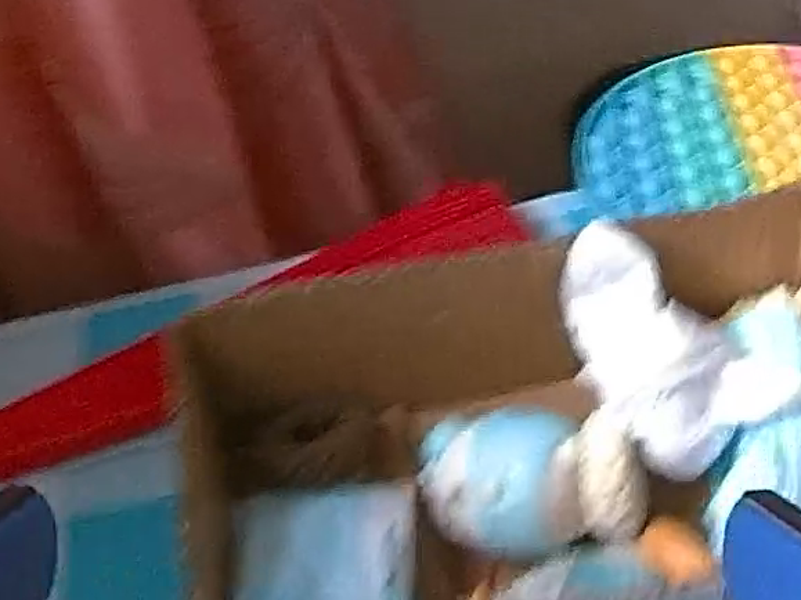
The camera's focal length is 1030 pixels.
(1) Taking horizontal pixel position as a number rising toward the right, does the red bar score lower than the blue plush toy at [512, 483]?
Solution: Yes
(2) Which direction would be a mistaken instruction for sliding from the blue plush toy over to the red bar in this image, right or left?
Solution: Right
